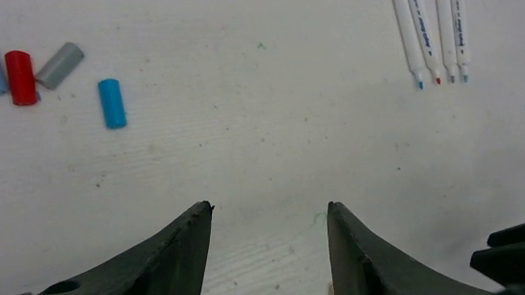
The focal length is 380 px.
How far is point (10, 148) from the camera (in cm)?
21.5
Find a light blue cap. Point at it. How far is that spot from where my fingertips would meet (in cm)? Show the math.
Where the fingertips would meet: pixel (274, 206), depth ~ 14.8 cm
Light blue cap: pixel (110, 93), depth ~ 23.7 cm
Ahead = object depth - fingertip depth = 23.7 - 14.8 = 8.9 cm
Right of the fingertips ~ -10.9 cm
Down from the fingertips ~ -5.7 cm
Total distance = sqrt(ahead**2 + right**2 + down**2) = sqrt(8.9**2 + (-10.9)**2 + (-5.7)**2) = 15.2 cm
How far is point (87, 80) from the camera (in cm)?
23.9
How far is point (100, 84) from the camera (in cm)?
23.6
